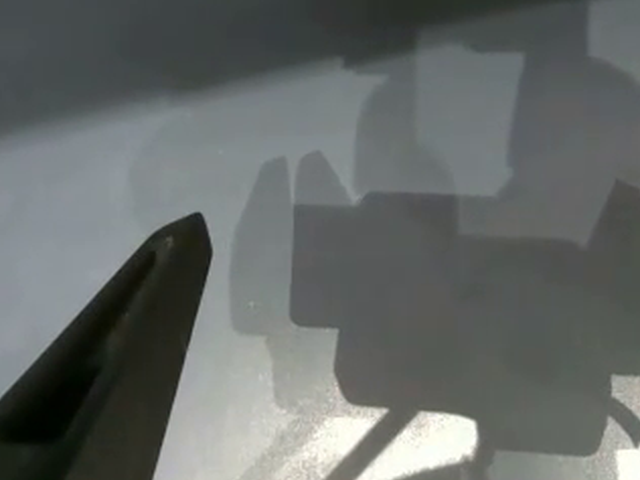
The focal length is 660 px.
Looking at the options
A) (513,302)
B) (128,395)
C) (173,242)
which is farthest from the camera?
(513,302)

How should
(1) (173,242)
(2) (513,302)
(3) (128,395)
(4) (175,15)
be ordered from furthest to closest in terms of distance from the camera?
1. (4) (175,15)
2. (2) (513,302)
3. (1) (173,242)
4. (3) (128,395)

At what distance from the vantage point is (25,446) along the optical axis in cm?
8.3

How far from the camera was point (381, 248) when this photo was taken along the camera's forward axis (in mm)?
182

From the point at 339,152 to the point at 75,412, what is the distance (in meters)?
0.113

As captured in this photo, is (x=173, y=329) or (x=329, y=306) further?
(x=329, y=306)

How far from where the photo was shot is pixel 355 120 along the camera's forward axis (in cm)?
18.8

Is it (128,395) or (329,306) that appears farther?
(329,306)

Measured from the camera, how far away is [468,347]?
0.173 m

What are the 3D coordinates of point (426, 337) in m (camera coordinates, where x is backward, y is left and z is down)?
(-0.176, -0.029, 0.026)

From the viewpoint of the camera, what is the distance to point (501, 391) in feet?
0.554

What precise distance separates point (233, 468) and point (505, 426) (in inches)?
2.97

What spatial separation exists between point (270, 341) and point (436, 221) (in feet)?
0.185

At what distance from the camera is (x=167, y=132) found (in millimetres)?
204

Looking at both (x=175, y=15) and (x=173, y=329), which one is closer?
(x=173, y=329)

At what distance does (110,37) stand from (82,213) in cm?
5.3

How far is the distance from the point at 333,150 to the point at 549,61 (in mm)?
63

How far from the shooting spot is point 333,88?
0.626ft

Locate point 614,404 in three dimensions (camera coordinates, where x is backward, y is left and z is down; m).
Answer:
(-0.160, -0.075, 0.042)

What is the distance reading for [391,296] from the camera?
18.0 cm

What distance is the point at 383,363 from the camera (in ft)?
0.587

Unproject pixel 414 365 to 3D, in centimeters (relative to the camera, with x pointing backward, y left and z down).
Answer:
(-17.6, -2.5, 3.4)

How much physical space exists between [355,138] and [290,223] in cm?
3.0
